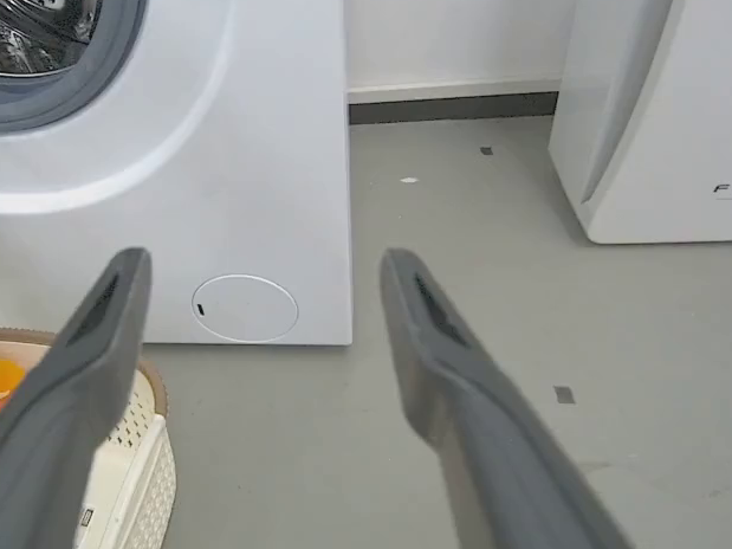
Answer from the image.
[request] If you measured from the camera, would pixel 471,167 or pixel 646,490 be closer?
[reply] pixel 646,490
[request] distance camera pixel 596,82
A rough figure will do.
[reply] about 711 mm
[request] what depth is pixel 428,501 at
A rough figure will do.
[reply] about 564 mm
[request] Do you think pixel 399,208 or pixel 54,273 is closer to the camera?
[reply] pixel 54,273
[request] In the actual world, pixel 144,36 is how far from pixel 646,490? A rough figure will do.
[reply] about 577 mm
